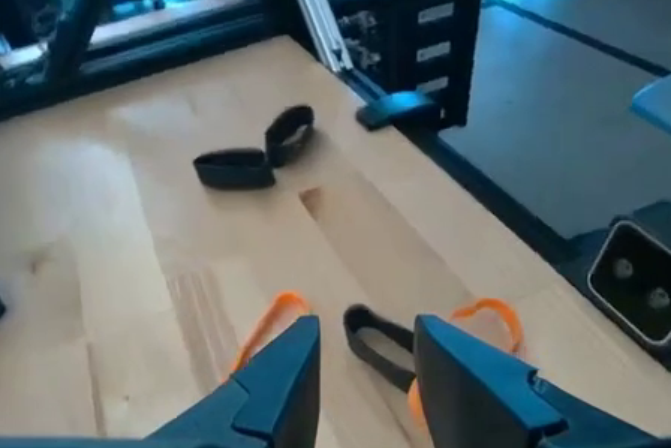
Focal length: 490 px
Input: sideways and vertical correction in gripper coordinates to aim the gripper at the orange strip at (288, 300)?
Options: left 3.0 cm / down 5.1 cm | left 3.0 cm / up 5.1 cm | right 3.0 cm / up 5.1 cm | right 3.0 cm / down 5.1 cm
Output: left 3.0 cm / down 5.1 cm
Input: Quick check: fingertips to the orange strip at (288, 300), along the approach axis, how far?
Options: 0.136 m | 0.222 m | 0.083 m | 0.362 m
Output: 0.136 m
